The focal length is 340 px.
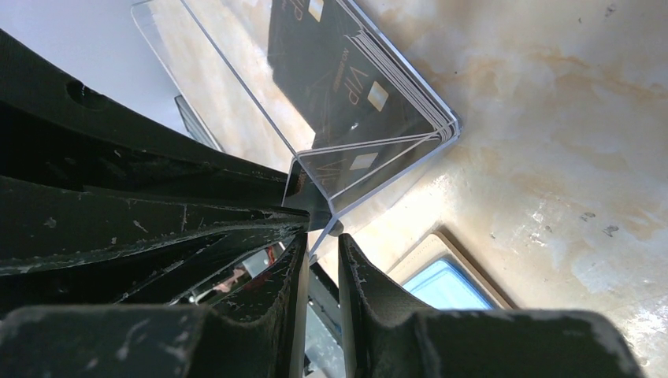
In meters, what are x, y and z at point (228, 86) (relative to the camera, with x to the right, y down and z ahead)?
(-0.106, -0.105, 0.339)

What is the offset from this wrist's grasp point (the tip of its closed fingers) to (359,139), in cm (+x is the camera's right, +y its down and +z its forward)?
(1.5, -4.4, 0.4)

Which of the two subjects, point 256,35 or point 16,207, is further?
point 256,35

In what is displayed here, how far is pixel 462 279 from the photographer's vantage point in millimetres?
161

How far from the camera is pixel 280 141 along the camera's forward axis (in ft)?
0.95

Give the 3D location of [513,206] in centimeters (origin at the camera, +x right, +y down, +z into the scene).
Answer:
(6.6, 0.6, 12.5)

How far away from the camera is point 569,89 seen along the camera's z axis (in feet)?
0.30

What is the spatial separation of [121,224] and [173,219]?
13mm

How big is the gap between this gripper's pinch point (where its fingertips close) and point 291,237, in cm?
1.8

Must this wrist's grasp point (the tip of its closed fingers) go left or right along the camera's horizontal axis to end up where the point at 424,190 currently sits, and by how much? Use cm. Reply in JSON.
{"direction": "right", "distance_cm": 4.8}

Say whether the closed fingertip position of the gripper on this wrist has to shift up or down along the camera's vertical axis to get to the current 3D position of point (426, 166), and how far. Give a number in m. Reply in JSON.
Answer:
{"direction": "up", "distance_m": 0.032}

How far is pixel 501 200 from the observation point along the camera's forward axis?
12.9 cm

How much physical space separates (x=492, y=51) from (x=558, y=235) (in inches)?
2.58

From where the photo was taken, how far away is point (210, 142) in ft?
1.86

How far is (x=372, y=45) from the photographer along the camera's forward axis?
138 millimetres

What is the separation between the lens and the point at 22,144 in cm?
8.1

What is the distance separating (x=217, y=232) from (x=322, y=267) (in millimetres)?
285

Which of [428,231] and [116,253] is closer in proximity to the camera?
[116,253]

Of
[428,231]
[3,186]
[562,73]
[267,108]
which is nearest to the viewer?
[3,186]

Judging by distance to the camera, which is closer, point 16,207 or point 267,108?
point 16,207

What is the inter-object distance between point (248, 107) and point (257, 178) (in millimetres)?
216

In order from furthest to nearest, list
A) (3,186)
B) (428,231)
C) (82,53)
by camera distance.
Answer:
(82,53) > (428,231) > (3,186)

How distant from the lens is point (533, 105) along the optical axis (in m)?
0.10

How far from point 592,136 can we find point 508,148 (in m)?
0.03

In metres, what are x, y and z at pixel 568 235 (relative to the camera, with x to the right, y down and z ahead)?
(0.078, 0.015, 0.113)

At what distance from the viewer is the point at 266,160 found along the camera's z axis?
355 mm

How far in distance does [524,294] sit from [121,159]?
0.515 feet
